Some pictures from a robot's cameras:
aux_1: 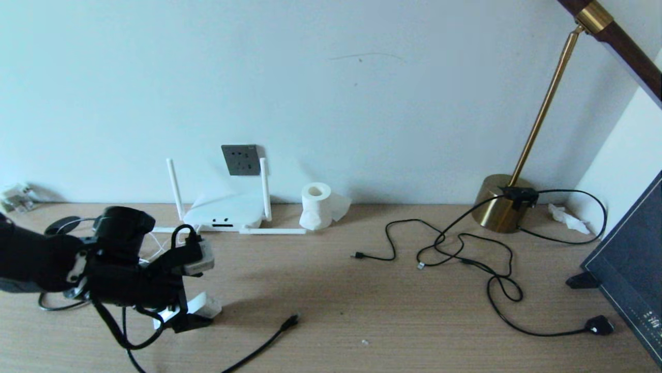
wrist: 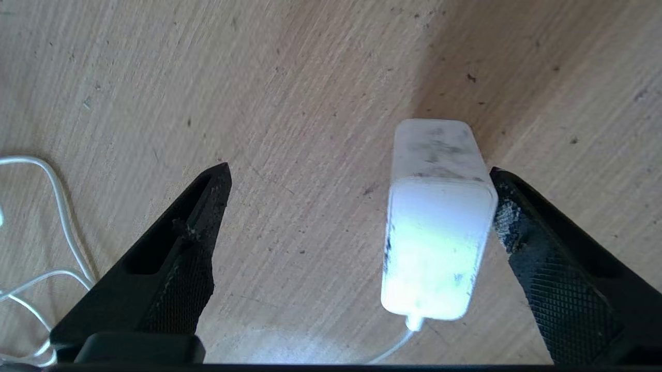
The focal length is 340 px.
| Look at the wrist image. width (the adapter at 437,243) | 2.8 cm |
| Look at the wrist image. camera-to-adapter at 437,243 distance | 9.6 cm |
